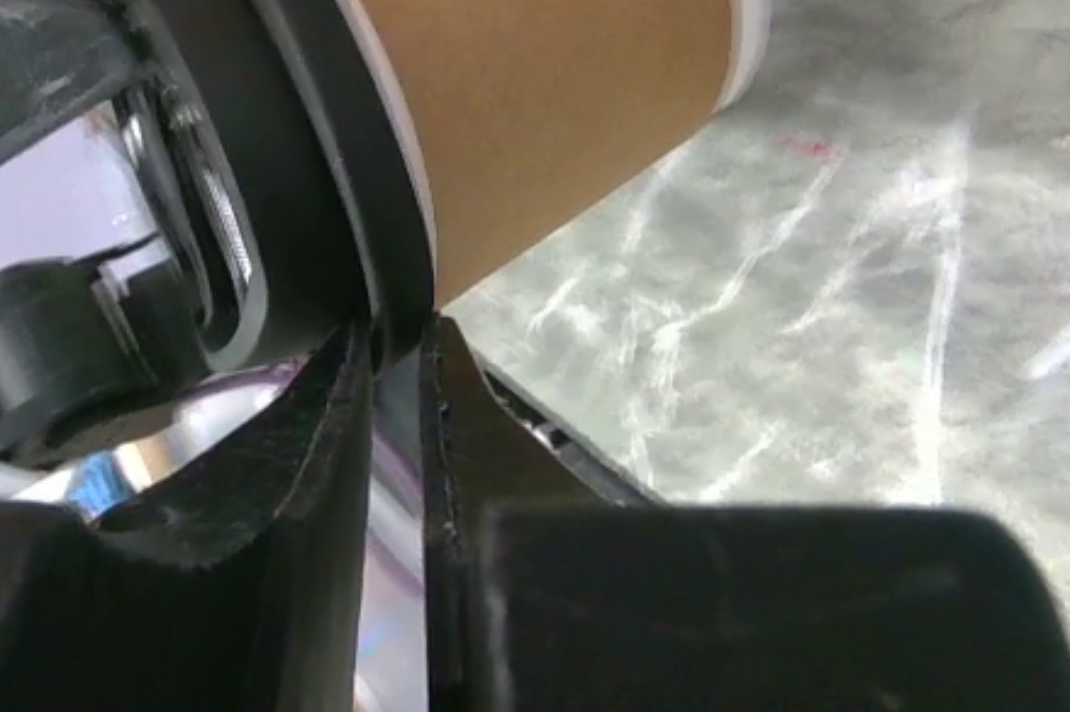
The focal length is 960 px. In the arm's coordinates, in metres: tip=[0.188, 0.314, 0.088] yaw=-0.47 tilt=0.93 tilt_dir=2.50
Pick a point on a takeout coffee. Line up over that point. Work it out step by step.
Takeout coffee: pixel (537, 35)
Going straight down, the gripper lands at: (745, 145)
Gap right in the image ≈ -0.006 m
Gap up in the image ≈ 0.041 m
Image right, in the arm's axes = (cos(yaw), sin(yaw)) = (cos(-0.47), sin(-0.47)) = (0.892, -0.453)
Image up, in the arm's axes = (-sin(yaw), cos(yaw)) = (0.453, 0.892)
Move = gap right × image right + gap up × image up = -0.006 × (0.892, -0.453) + 0.041 × (0.453, 0.892) = (0.013, 0.039) m
Target = tip + move = (0.188, 0.314) + (0.013, 0.039) = (0.201, 0.353) m
Distance to move = √(0.013² + 0.039²) = 0.041 m
Lined up already (within 0.02 m)? 0.041 ≥ 0.02, so no
